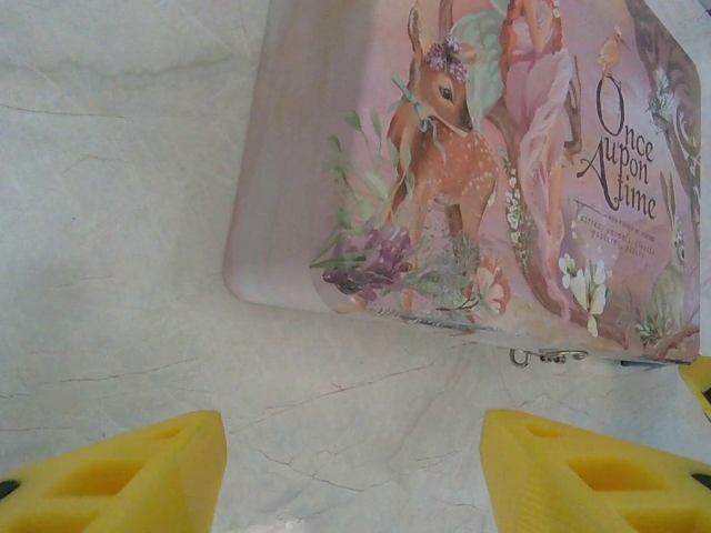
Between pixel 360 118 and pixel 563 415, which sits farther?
pixel 563 415

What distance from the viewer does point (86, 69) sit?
14.9 centimetres

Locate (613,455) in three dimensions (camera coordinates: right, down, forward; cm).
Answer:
(4.3, 3.0, 7.0)

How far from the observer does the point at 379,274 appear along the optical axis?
4.25 inches

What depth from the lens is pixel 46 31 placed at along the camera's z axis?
143 mm

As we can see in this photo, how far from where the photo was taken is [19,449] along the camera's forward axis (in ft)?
0.439

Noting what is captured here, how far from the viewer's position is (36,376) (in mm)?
137

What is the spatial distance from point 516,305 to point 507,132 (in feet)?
0.188

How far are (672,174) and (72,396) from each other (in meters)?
0.289

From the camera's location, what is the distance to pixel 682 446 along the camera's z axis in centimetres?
43.4

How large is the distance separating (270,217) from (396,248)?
47 millimetres

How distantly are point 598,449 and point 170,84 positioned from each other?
0.574 ft

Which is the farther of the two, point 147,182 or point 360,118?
point 147,182

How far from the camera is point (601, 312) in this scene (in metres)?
0.177

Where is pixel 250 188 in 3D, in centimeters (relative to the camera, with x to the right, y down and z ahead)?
(-3.7, -3.0, 16.3)

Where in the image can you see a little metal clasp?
(544, 355)

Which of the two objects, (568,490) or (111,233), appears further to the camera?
(111,233)

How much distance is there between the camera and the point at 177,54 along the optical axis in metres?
0.167
